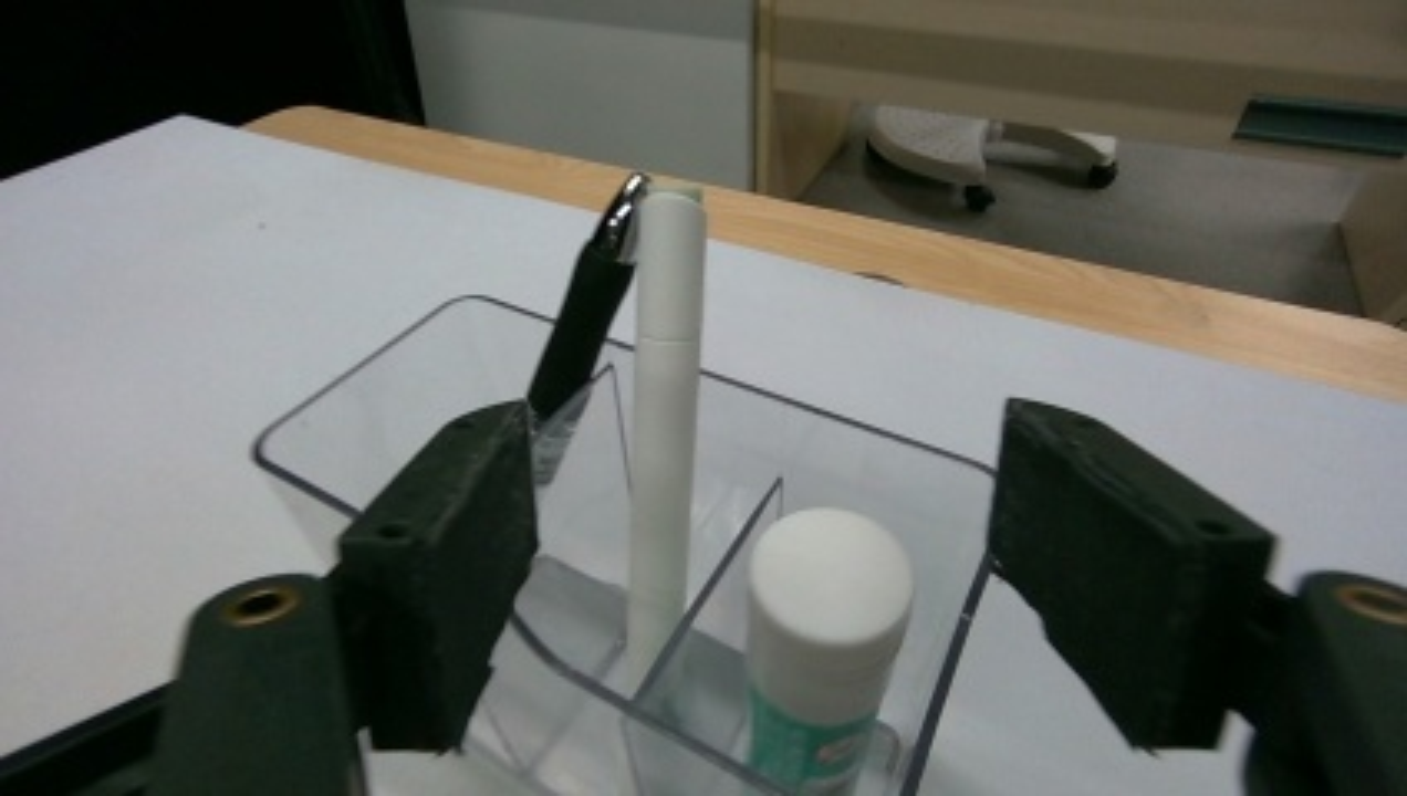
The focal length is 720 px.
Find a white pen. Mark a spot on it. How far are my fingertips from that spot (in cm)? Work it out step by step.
Where the fingertips would meet: pixel (759, 439), depth ≈ 11.2 cm
White pen: pixel (668, 399), depth ≈ 11.8 cm
Forward = object depth - fingertip depth = 11.8 - 11.2 = 0.6 cm
Right of the fingertips ≈ -1.4 cm
Down from the fingertips ≈ -0.6 cm
Total distance = √(forward² + right² + down²) = √(0.6² + (-1.4)² + (-0.6)²) = 1.6 cm
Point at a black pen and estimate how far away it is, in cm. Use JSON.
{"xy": [582, 333], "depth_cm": 14.6}
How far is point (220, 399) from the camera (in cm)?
30.5
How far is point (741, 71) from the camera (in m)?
1.365
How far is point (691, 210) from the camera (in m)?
0.107
